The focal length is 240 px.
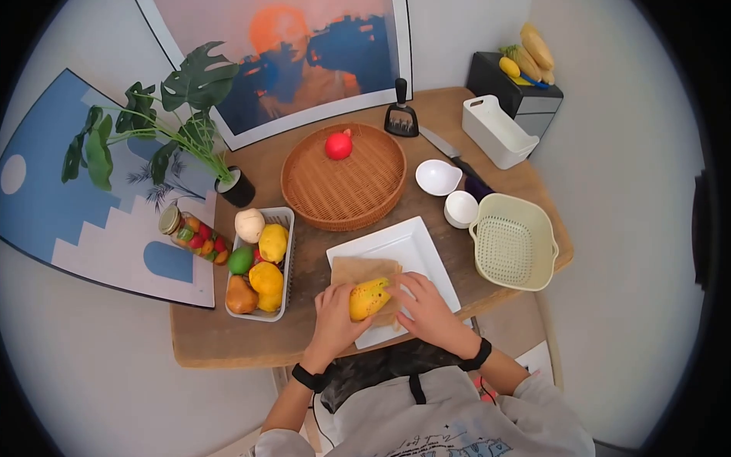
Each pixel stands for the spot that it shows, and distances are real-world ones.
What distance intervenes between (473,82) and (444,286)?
755mm

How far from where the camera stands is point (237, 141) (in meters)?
0.730

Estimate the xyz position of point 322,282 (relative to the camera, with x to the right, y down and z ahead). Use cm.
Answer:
(-10.1, 12.7, 54.1)

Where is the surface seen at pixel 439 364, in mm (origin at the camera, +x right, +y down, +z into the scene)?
(186, 329, 489)

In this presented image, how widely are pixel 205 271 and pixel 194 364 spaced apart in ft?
0.956

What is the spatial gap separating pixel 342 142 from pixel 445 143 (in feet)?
1.012

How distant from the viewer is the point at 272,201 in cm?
66.2

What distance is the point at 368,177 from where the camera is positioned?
0.633 meters

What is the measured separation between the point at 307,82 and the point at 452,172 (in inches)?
20.08

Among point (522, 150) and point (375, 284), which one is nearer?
point (375, 284)

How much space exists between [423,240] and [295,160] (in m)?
0.440

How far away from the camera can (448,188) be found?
0.565 m

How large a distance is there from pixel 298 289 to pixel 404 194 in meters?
0.358

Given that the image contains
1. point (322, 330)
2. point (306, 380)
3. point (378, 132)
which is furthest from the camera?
point (378, 132)

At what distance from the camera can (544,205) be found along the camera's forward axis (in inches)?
22.37

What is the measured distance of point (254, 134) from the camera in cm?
72.7

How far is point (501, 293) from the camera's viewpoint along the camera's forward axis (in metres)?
0.477

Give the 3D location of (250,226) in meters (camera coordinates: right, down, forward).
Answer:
(-0.257, -0.005, 0.484)

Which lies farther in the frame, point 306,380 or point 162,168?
point 162,168

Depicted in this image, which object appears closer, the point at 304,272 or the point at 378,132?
the point at 304,272

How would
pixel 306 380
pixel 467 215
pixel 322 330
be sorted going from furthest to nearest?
pixel 467 215 → pixel 322 330 → pixel 306 380

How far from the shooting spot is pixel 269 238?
476 mm

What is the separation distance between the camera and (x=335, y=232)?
1.910ft
